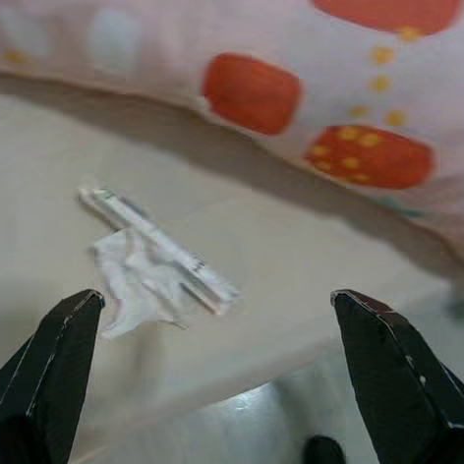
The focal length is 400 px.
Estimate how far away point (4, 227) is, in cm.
32.5
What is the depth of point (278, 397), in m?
0.723
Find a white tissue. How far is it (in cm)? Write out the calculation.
Location: (144, 279)
Endpoints: (136, 231), (144, 321)
Apparent size = sqrt((144 - 136)^2 + (321 - 231)^2) = 90 px
Actual size ≈ 7.2 cm
Distance = focal length * actual size / apparent size = 400 * 7.2 / 90 = 32.0 cm
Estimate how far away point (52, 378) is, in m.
0.076
